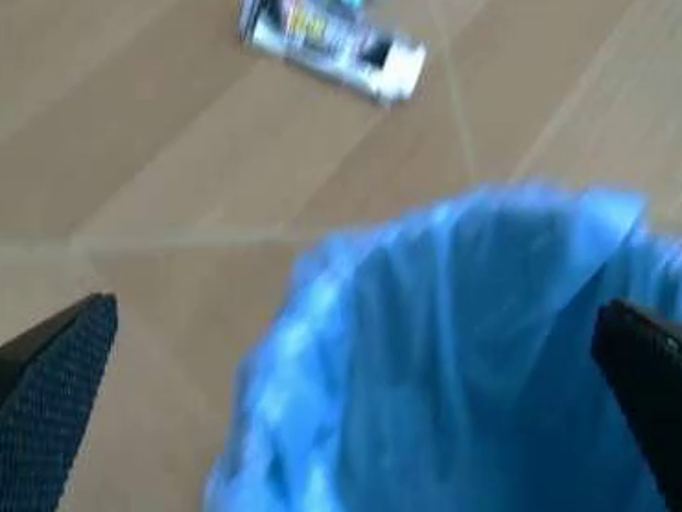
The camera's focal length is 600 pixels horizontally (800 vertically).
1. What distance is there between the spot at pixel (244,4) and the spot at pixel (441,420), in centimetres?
Around 47.8 cm.
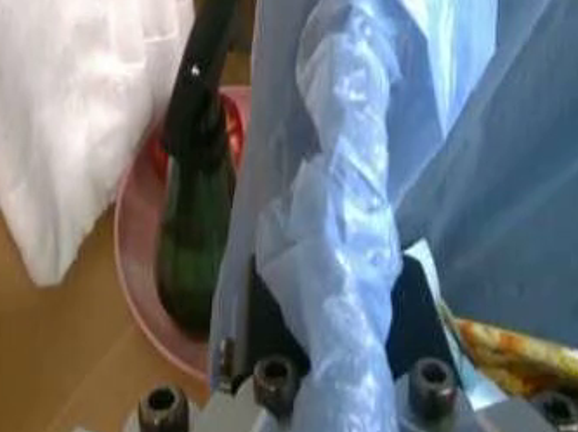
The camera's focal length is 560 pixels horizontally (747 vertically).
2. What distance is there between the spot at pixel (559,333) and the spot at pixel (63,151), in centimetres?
Around 32.4 cm.
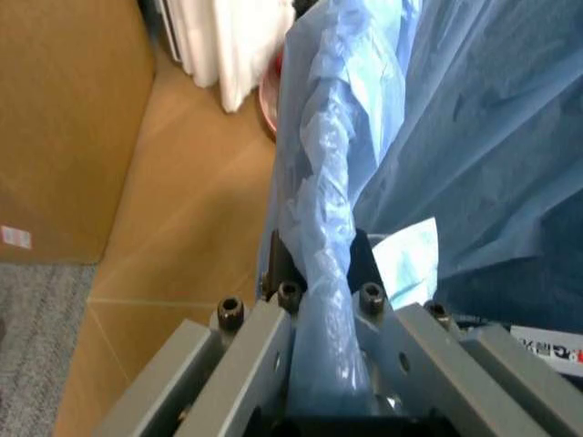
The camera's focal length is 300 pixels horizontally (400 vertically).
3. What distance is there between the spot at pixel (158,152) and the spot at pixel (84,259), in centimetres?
Around 17.8 cm.
